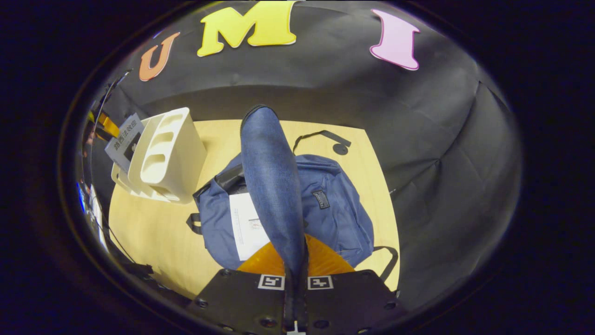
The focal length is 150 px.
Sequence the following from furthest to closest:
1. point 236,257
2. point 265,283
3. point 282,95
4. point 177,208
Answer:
point 282,95 > point 177,208 > point 236,257 > point 265,283

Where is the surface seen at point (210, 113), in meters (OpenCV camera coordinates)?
(-0.347, -0.321, 0.508)

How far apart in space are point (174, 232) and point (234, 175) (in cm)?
27.5

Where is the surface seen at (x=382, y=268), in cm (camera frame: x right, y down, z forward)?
(23.7, 26.4, 29.9)

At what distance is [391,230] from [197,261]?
0.543 meters

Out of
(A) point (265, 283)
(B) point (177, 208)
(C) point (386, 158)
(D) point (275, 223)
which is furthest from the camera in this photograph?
(C) point (386, 158)

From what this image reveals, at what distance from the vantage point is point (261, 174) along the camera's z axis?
108 mm

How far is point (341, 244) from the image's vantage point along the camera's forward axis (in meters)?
0.290

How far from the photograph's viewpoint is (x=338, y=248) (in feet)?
0.934

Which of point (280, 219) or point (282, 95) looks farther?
point (282, 95)

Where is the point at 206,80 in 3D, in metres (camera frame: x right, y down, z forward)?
(-0.307, -0.400, 0.352)

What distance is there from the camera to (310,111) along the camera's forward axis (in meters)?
0.508

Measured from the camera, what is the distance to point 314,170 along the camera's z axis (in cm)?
39.2

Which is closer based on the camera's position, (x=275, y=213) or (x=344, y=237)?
(x=275, y=213)

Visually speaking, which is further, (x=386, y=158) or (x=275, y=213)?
(x=386, y=158)

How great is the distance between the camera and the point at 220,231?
0.993 feet

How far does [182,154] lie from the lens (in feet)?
1.007

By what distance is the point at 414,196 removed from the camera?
662mm

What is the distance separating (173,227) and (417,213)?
108.6 cm

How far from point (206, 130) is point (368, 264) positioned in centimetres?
76.0

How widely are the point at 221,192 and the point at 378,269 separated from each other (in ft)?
1.519

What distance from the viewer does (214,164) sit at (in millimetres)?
437

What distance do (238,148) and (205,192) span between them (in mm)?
217
